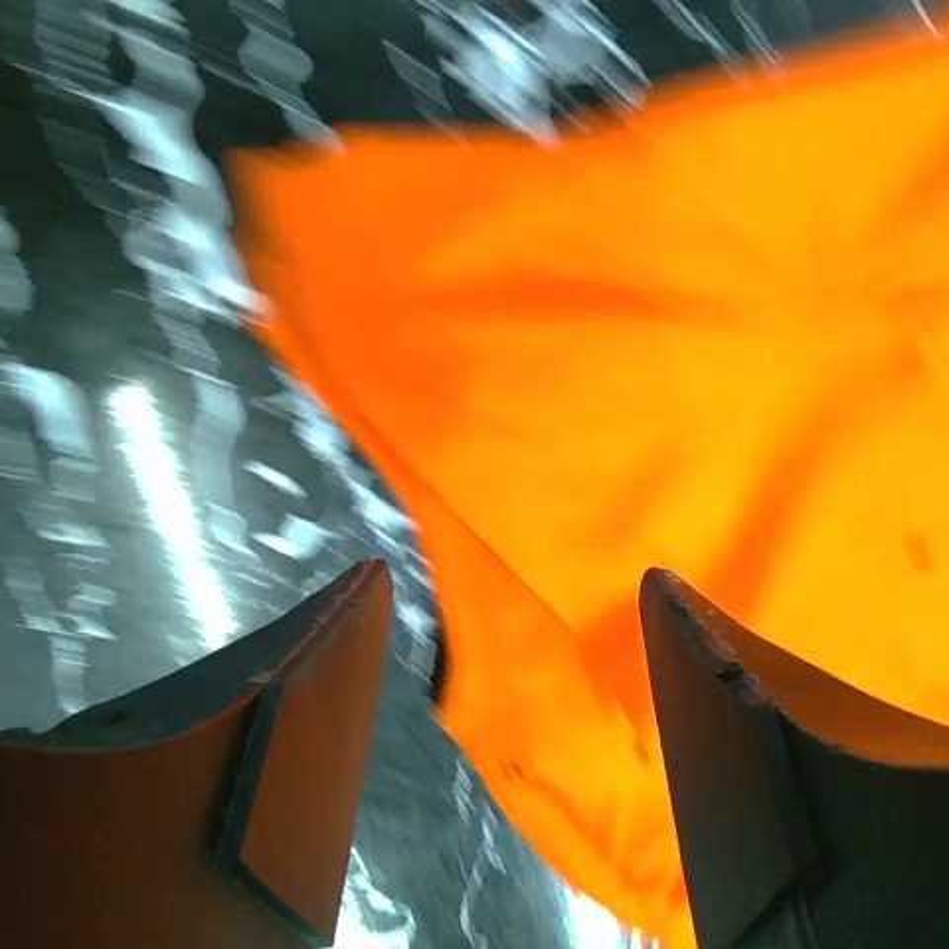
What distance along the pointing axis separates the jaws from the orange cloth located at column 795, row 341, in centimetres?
~12.8 cm
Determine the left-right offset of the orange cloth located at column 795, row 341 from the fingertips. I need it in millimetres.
95 mm right
